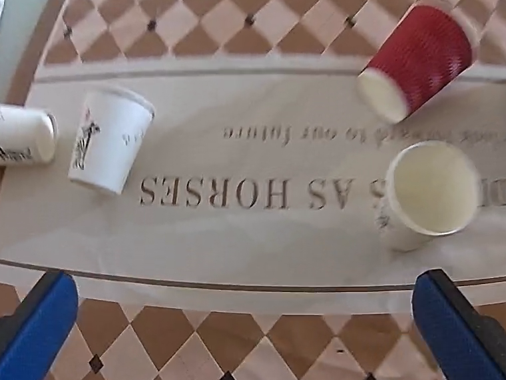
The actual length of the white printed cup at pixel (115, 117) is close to 97 millimeters.
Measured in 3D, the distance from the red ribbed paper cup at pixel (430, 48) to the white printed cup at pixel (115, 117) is 312 millimeters.
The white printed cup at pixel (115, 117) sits 371 millimeters from the camera.
